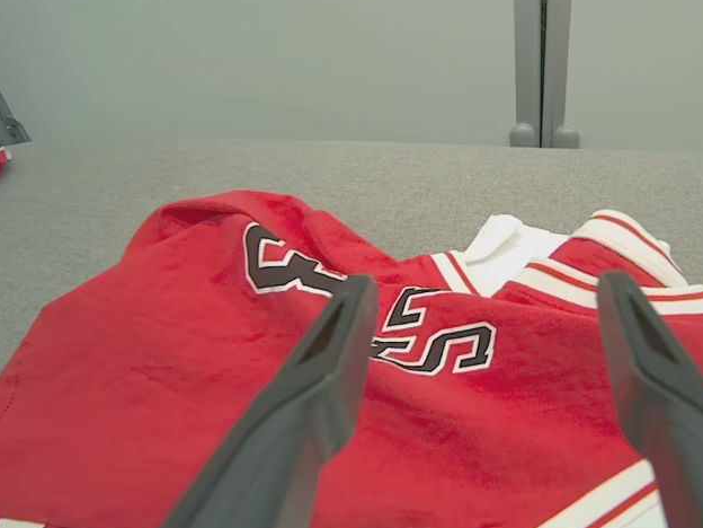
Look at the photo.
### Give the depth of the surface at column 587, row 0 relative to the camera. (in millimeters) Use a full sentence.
The surface at column 587, row 0 is at a depth of 674 mm.

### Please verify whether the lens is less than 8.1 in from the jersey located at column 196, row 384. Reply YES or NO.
NO

